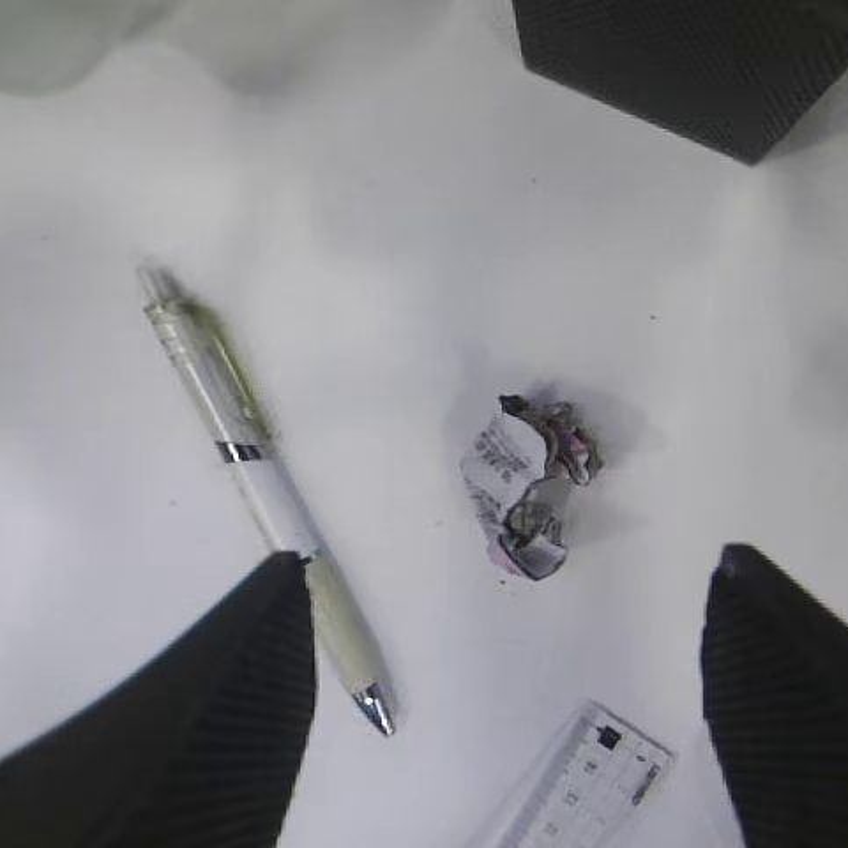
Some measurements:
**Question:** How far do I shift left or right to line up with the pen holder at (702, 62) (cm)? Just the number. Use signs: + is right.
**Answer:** 4.4

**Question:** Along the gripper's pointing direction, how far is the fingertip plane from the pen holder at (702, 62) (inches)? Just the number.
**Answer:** 3.7

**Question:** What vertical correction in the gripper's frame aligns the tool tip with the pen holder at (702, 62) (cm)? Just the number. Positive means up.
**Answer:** 6.0

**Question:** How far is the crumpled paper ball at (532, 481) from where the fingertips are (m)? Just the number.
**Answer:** 0.100

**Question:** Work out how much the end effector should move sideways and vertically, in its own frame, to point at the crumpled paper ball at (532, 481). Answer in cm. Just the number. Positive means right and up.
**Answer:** 0.9, -4.0

